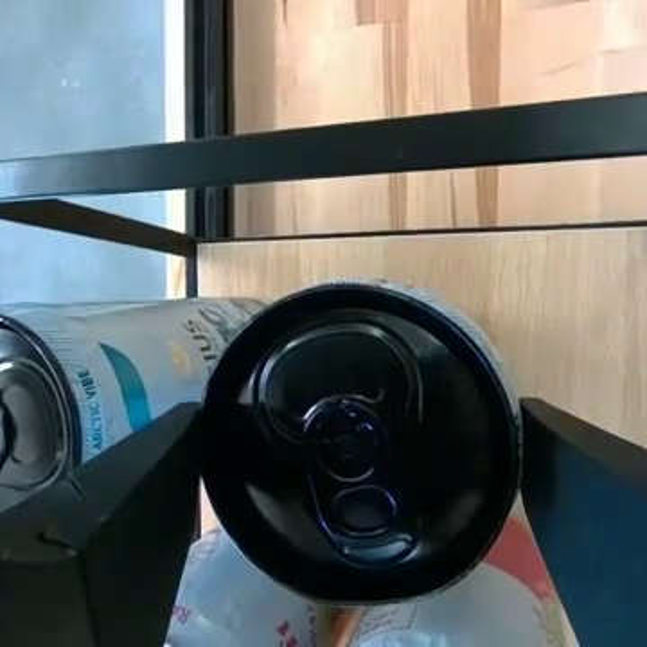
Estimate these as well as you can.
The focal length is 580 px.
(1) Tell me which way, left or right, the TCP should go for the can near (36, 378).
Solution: left
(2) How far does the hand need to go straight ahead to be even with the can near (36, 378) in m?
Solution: 0.014
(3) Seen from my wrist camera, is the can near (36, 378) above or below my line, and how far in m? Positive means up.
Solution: 0.004
